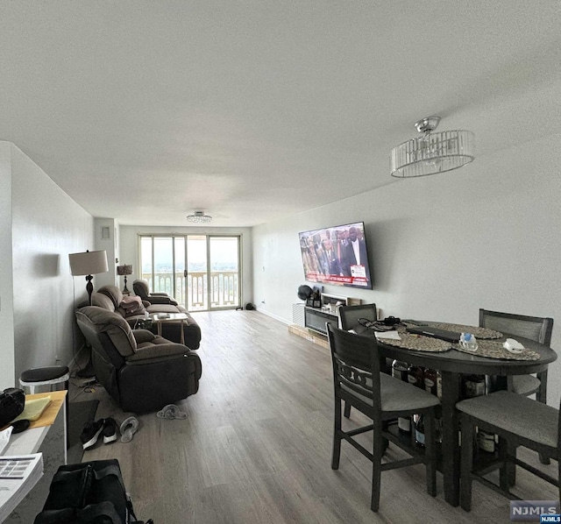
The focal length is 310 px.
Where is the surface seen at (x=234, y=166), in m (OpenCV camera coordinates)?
(-0.45, -0.92, 3.04)

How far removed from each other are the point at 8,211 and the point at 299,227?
15.1 ft

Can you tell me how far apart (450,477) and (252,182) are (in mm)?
3150

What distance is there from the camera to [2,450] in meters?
1.16

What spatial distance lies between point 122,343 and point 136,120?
189 cm

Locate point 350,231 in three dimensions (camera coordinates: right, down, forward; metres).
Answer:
(0.97, -0.42, 4.36)

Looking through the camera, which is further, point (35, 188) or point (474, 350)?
point (35, 188)

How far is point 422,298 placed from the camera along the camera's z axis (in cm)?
353

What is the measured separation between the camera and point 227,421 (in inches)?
107

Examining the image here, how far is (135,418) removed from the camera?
2.76 metres

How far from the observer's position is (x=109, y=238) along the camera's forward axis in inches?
267

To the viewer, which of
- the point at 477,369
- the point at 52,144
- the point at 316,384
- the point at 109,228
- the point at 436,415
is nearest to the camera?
the point at 477,369

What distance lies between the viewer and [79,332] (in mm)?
4684

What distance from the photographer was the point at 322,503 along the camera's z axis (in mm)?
1768

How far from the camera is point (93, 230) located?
6.57m

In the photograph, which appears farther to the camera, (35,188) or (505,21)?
(35,188)

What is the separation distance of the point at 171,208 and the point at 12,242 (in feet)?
10.6

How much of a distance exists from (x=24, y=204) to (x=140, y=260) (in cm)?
575

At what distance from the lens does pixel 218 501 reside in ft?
5.90

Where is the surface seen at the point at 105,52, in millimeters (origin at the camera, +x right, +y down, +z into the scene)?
(-756, -908, 1357)

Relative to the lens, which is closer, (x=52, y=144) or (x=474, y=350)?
(x=474, y=350)

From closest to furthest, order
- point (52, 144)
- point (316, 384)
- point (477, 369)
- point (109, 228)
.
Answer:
point (477, 369) → point (52, 144) → point (316, 384) → point (109, 228)

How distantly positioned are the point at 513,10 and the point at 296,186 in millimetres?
2822
